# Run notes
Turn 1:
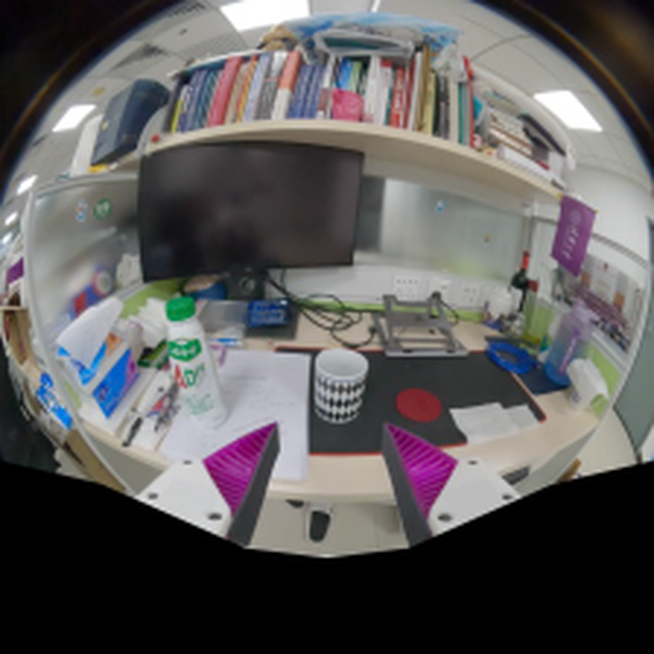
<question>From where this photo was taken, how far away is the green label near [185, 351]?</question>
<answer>Roughly 27.3 cm from the viewpoint.</answer>
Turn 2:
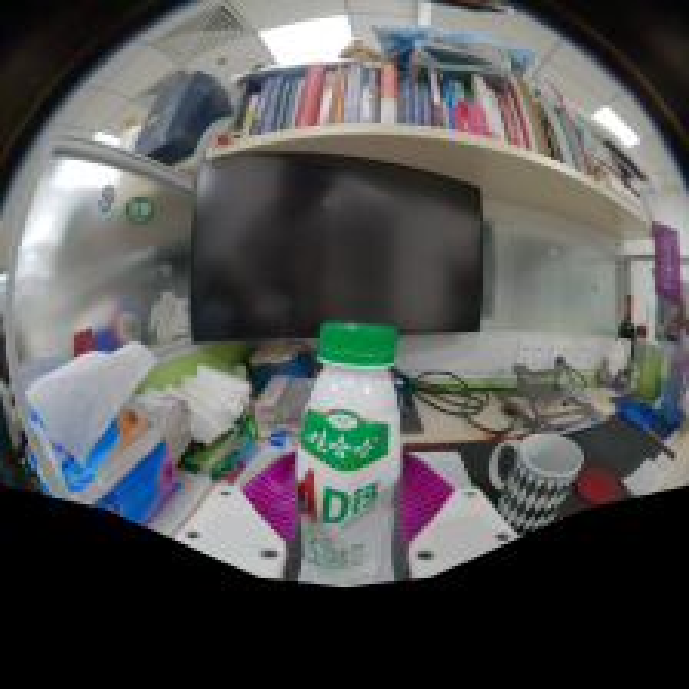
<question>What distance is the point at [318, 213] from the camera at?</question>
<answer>Somewhere near 41.2 cm.</answer>
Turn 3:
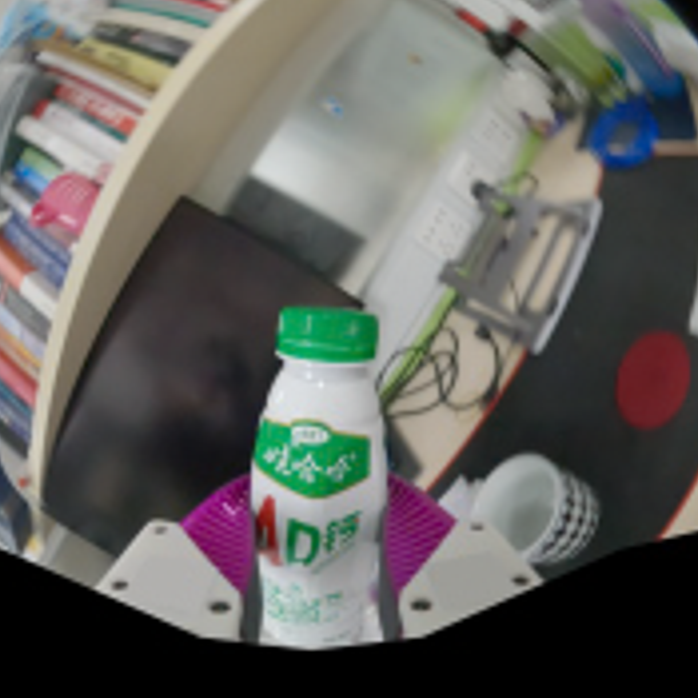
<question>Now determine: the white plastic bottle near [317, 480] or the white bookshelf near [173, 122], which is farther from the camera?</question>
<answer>I'd go with the white bookshelf.</answer>
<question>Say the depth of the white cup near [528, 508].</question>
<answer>24.6 cm or so.</answer>
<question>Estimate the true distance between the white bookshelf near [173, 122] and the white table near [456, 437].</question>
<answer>I get 50.6 cm.</answer>
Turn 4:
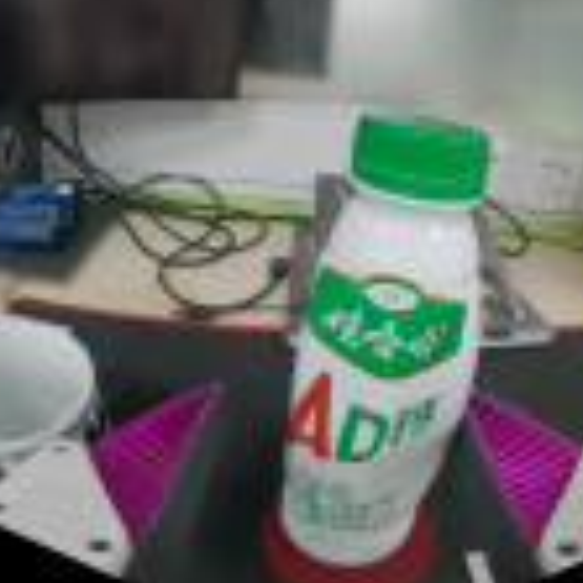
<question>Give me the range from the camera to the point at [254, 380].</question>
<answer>Looks like 32.6 cm.</answer>
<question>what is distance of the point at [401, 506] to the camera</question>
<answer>About 15.5 cm.</answer>
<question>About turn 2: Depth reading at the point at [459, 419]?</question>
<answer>About 47.6 cm.</answer>
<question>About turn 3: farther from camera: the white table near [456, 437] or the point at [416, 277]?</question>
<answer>The point at [416, 277] is deeper.</answer>
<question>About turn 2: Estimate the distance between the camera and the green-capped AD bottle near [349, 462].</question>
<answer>Looks like 9.8 cm.</answer>
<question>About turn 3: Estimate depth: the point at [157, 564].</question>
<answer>Approximately 6.8 cm.</answer>
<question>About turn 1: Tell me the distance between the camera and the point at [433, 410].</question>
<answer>Roughly 42.5 cm.</answer>
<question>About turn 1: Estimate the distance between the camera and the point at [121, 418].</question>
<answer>It's 30.1 cm away.</answer>
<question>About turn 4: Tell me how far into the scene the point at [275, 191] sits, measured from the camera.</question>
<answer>55.6 cm or so.</answer>
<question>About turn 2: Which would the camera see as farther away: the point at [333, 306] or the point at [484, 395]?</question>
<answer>The point at [484, 395] is further.</answer>
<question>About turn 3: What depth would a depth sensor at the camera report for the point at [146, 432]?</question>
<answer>The point at [146, 432] sits about 42.0 cm away.</answer>
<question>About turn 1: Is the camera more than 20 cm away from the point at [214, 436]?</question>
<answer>yes</answer>
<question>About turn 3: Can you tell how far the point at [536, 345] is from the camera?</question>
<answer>I'd say 37.9 cm.</answer>
